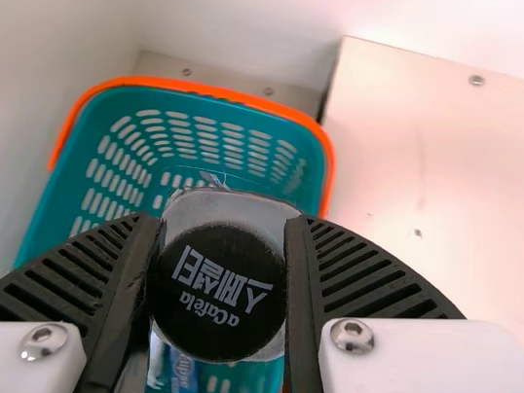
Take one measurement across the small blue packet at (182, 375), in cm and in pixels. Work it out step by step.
Actual span: about 3.6 cm
Edges: (169, 375), (198, 375)
Span in the image = 198 - 169 = 29 px
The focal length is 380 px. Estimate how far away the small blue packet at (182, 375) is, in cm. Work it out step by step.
Distance = focal length * actual span / span in the image = 380 * 3.6 / 29 = 47.2 cm
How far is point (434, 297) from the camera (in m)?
0.08
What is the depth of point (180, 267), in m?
0.10
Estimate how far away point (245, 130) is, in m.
0.45
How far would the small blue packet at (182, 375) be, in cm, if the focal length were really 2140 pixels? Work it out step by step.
Distance = focal length * actual span / span in the image = 2140 * 3.6 / 29 = 265.7 cm
